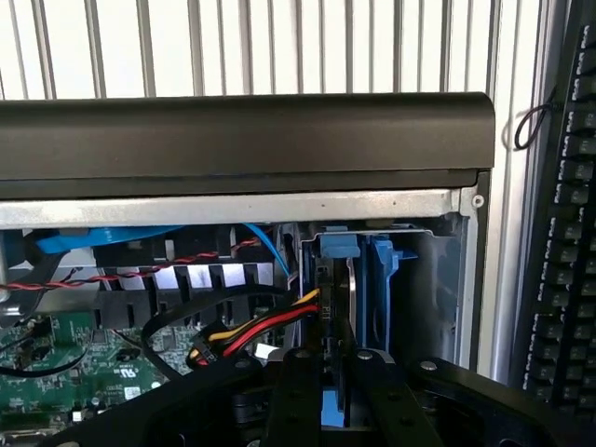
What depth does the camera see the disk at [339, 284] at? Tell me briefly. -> Depth: 6.7 in.
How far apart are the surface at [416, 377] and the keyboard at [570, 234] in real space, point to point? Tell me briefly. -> About 10.7 in, straight-line.
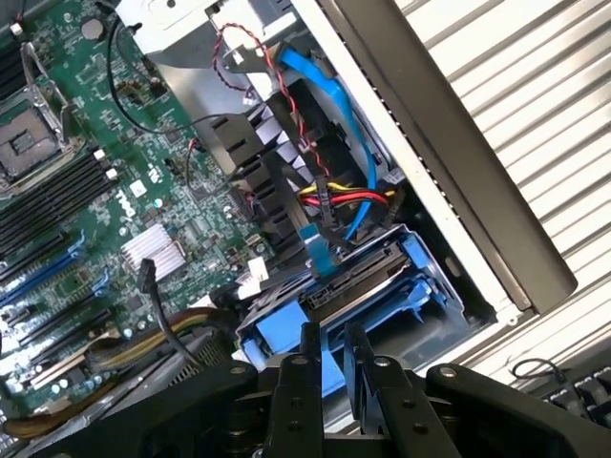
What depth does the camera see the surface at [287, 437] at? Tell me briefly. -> Depth: 2.8 in.
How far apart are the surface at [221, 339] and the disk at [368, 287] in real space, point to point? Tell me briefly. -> About 7.1 in, straight-line.
